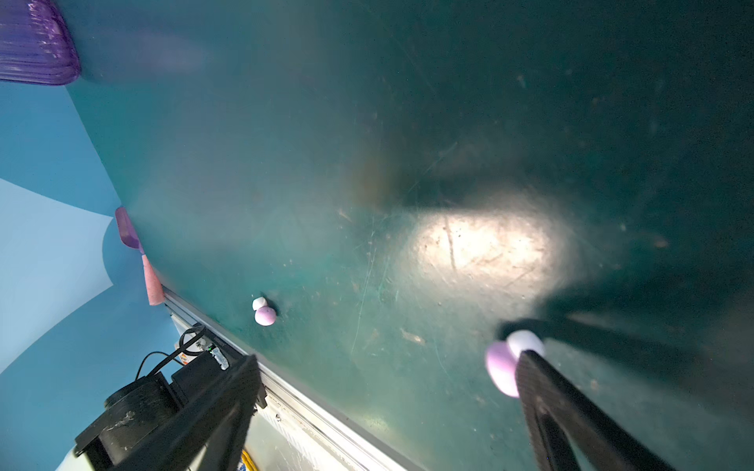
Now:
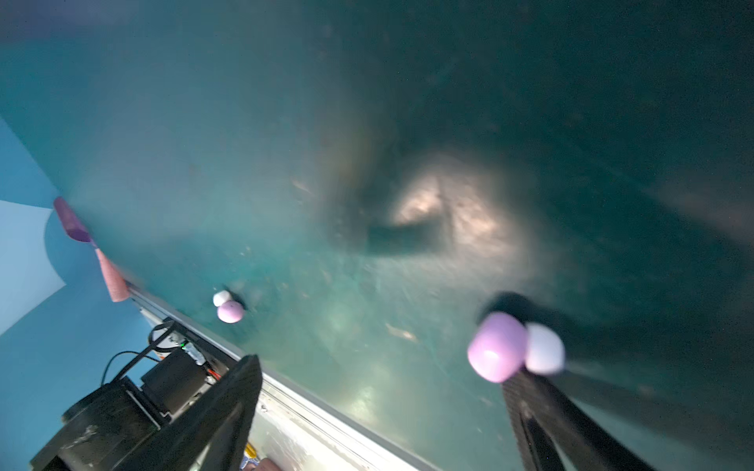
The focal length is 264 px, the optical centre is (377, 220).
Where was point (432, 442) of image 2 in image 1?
[435, 446]
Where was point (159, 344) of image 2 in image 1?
[188, 347]
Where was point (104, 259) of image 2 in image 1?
[148, 265]
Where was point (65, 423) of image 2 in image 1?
[107, 407]
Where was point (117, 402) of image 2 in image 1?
[152, 393]
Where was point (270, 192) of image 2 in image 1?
[317, 217]
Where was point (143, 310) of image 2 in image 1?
[173, 315]
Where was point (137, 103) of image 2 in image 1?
[220, 143]
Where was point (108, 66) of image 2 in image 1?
[202, 116]
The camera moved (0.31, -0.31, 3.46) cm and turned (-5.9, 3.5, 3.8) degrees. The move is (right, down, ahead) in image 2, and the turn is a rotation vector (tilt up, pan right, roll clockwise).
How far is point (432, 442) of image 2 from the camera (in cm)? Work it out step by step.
In image 1: (435, 446)
Lens distortion: small, but non-square pixels can throw off triangulation
Estimated depth: about 15.3 cm
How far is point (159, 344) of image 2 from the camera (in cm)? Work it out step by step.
In image 1: (188, 347)
Lens distortion: small, but non-square pixels can throw off triangulation
Estimated depth: about 39.3 cm
